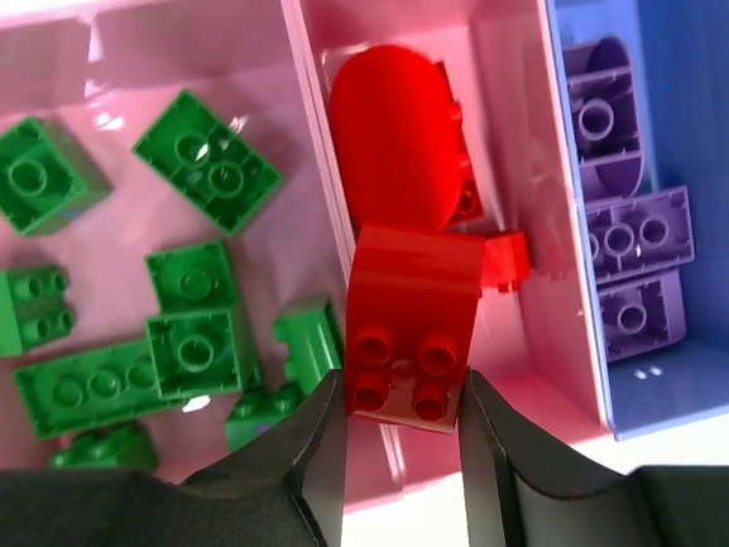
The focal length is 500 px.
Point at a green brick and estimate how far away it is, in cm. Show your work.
Pixel: (190, 145)
Endpoints: (159, 119), (259, 209)
Size in the image = √((259 − 159)² + (209 − 119)²) = 135 px
Physical size ≈ 4.8 cm
Depth = focal length × physical size / size in the image = 500 × 4.8 / 135 = 17.8 cm
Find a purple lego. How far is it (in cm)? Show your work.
Pixel: (641, 310)
Endpoints: (634, 281), (651, 350)
Size in the image = √((651 − 634)² + (350 − 281)²) = 71 px
Physical size ≈ 3.2 cm
Depth = focal length × physical size / size in the image = 500 × 3.2 / 71 = 22.5 cm
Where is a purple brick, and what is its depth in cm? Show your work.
Pixel: (599, 70)
Endpoints: (594, 43), (616, 195)
Size in the image = √((616 − 594)² + (195 − 43)²) = 154 px
Physical size ≈ 5.9 cm
Depth = focal length × physical size / size in the image = 500 × 5.9 / 154 = 19.2 cm
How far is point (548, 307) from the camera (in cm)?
19.4
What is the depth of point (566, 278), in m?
0.17
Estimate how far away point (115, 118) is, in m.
0.20
